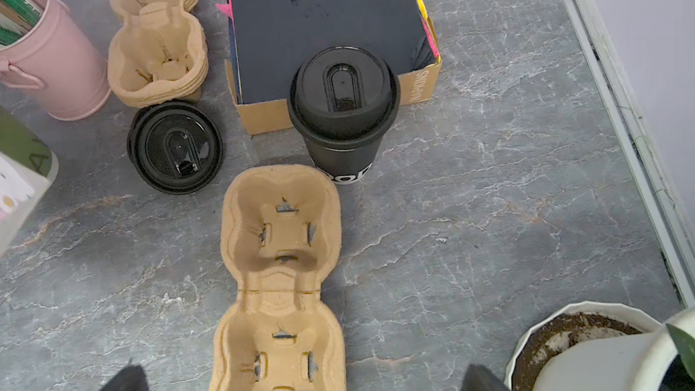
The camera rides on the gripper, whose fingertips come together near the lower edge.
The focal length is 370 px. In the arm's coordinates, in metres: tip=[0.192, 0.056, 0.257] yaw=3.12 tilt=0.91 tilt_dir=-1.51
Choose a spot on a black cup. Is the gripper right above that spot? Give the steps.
Black cup: pixel (342, 103)
Where the gripper would land: (331, 375)
Gap right in the picture ≈ 0.017 m
Gap up in the picture ≈ 0.175 m
Picture right, in the arm's axes = (cos(yaw), sin(yaw)) = (cos(3.12), sin(3.12)) = (-1.000, 0.022)
Picture up, in the arm's axes = (-sin(yaw), cos(yaw)) = (-0.022, -1.000)
Move = gap right · picture right + gap up · picture up = 0.017 · (-1.000, 0.022) + 0.175 · (-0.022, -1.000) = (-0.021, -0.175) m
Target = tip + move = (0.192, 0.056) + (-0.021, -0.175) = (0.171, -0.119) m
Distance to move = √((-0.021)² + (-0.175)²) = 0.176 m
Lined up (within 0.02 m)? 0.176 ≥ 0.02, so no
